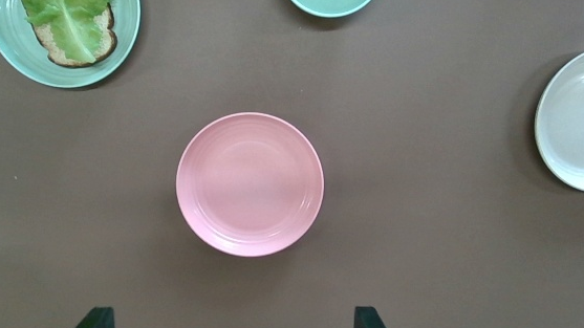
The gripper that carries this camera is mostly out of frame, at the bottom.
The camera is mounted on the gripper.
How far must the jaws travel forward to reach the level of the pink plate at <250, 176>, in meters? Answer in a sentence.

Moving straight along its axis, the tool tip reaches the level of the pink plate at <250, 176> after 0.406 m.

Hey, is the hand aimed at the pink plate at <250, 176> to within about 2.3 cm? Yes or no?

yes

